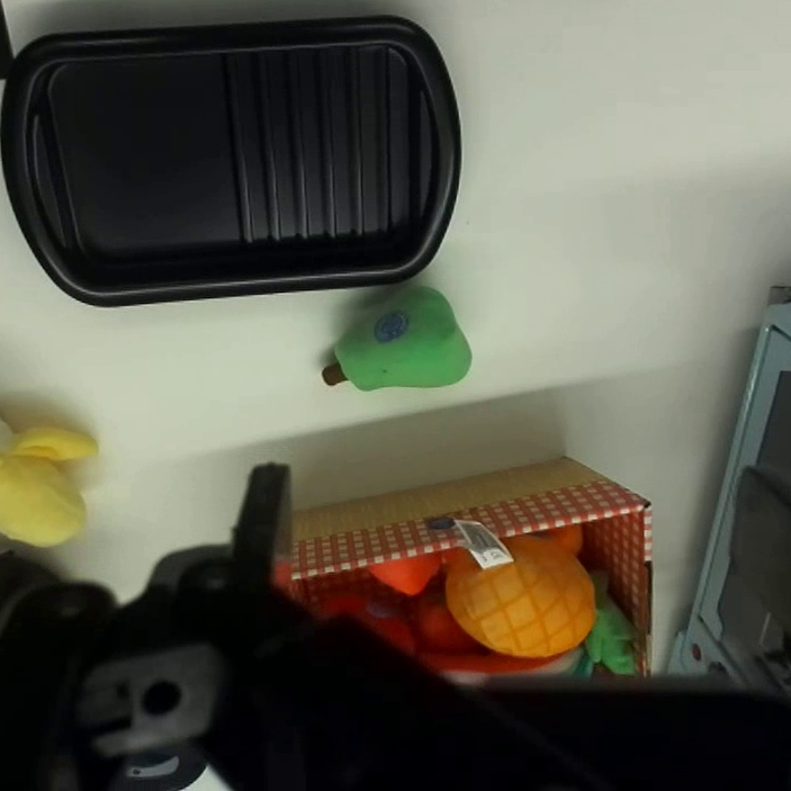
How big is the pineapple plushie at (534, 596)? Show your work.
True span ≈ 9.4 cm
Edge pixels: (447, 596), (593, 596)
Span in pixels = 593 − 447 = 146 px
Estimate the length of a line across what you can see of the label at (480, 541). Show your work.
True span ≈ 3.6 cm
Edge pixels: (464, 520), (499, 565)
Span in pixels = √((499 − 464)² + (565 − 520)²) = 57 px
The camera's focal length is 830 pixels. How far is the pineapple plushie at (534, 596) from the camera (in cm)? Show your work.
Distance from the camera = focal length × true span / span in pixels = 830 × 9.4 / 146 = 53.4 cm
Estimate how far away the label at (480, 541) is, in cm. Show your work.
Distance from the camera = focal length × true span / span in pixels = 830 × 3.6 / 57 = 52.4 cm
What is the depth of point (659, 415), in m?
0.616
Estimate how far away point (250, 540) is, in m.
0.127
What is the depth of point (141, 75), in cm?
45.7
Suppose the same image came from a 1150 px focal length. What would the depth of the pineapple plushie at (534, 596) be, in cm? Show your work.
Distance from the camera = focal length × true span / span in pixels = 1150 × 9.4 / 146 = 74.0 cm
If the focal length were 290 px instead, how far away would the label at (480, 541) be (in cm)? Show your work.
Distance from the camera = focal length × true span / span in pixels = 290 × 3.6 / 57 = 18.3 cm
